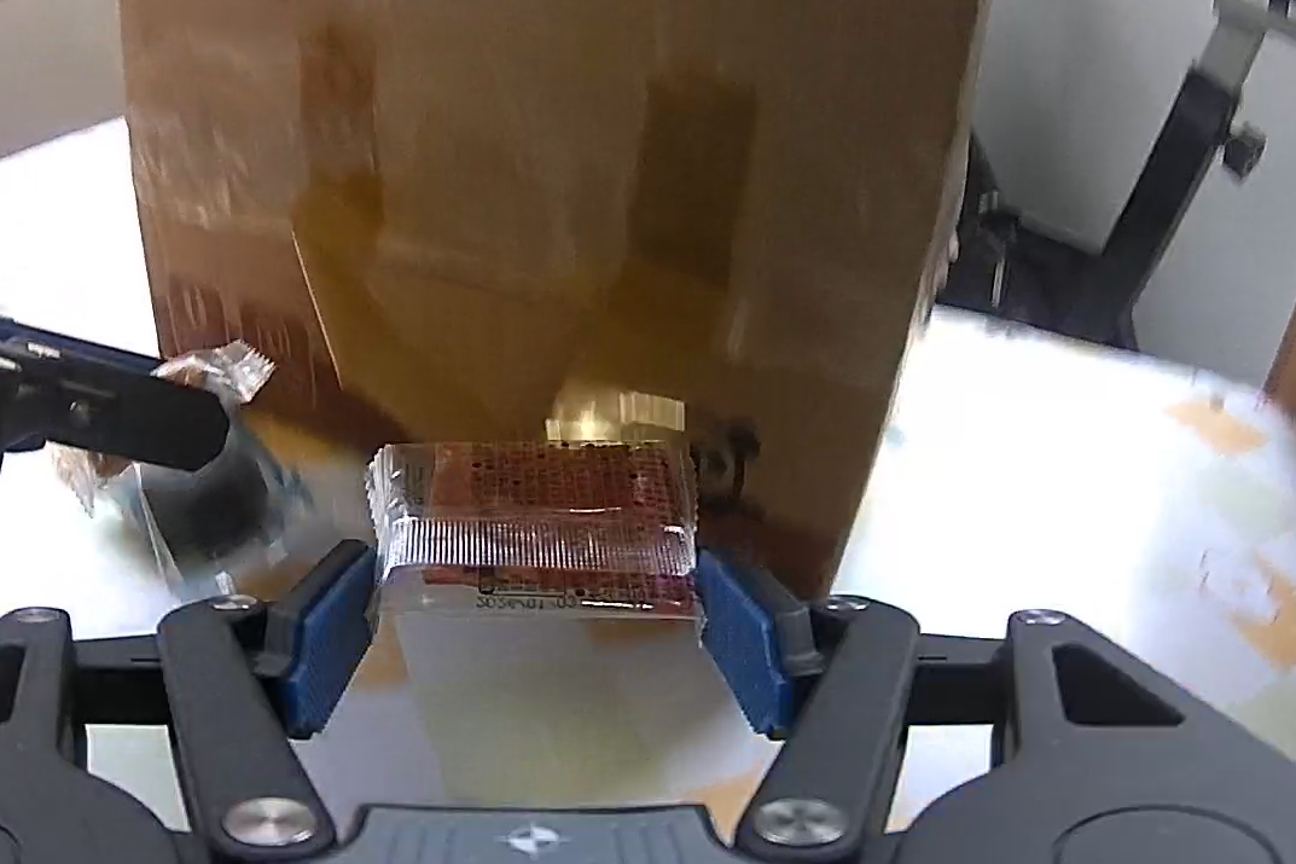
Prompt: In the camera image, the dark round snack is present on which side of the flat reddish-brown snack packet near (541, 526): right or left?
a) left
b) right
Response: a)

Prompt: Suppose the dark round snack and the flat reddish-brown snack packet near (541, 526) swapped spots. In the image, which side of the dark round snack would the flat reddish-brown snack packet near (541, 526) then be on: left or right?
a) right
b) left
Response: b)

Prompt: If this scene were split into depth-ordered layers for compositing, would the layer for the flat reddish-brown snack packet near (541, 526) sit above the layer for the dark round snack?
a) no
b) yes
Response: b)

